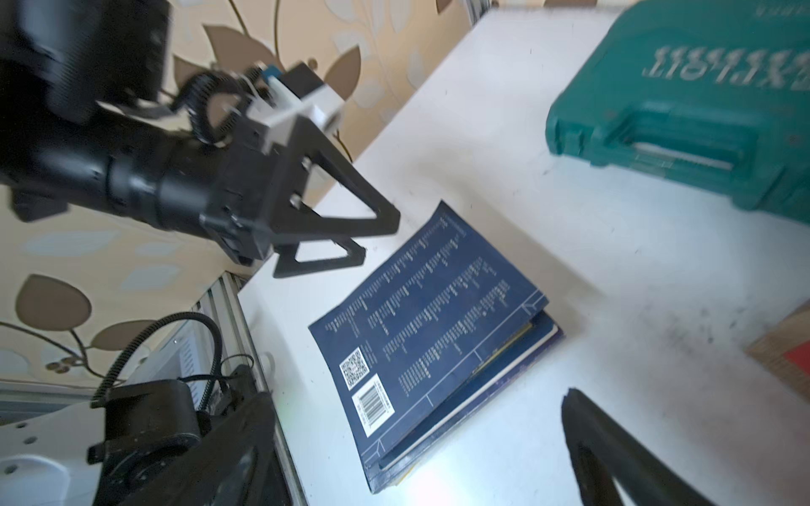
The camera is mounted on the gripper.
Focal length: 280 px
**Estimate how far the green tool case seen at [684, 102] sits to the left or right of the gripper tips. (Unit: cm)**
23.1 centimeters right

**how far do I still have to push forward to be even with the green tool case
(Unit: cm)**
20.8 centimeters

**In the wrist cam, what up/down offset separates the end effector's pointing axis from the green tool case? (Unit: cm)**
8.4 centimeters up

